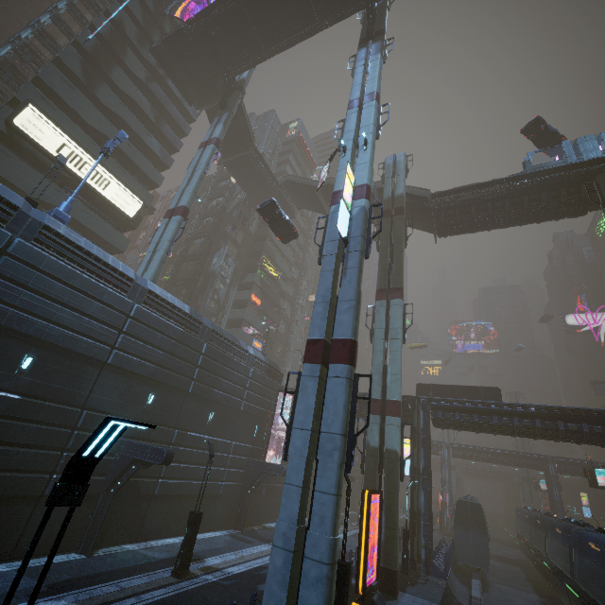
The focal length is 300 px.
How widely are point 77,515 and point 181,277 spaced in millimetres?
31235

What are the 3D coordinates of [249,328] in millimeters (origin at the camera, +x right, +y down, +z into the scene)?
(-7565, 3682, 42844)

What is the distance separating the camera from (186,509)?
19953 millimetres

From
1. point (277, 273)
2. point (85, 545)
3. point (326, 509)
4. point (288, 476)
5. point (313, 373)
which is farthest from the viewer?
point (277, 273)

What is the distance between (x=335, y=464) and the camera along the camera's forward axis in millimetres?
10250

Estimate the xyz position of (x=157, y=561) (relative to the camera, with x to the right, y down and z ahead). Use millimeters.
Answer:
(-7195, 12820, 15000)

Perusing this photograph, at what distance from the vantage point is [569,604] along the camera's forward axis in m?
19.5

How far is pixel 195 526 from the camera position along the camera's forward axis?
567 inches

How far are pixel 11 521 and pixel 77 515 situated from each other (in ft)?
8.81

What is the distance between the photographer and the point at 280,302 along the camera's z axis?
1972 inches

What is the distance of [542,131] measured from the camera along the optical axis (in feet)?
90.0

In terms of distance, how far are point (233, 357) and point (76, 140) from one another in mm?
22748

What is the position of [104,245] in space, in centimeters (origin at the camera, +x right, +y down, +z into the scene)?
(-1870, -540, 2856)

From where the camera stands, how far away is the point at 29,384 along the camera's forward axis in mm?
13227

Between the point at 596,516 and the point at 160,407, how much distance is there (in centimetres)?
9254

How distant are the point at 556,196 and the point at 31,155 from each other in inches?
1668

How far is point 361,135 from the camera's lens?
61.3ft

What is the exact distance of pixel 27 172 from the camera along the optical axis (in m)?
22.9

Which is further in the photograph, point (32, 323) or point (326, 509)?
point (32, 323)

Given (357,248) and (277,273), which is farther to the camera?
(277,273)

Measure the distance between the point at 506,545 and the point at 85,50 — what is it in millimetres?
85116

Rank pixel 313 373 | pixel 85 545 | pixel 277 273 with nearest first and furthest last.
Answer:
pixel 313 373
pixel 85 545
pixel 277 273

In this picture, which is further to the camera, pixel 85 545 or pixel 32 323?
pixel 85 545
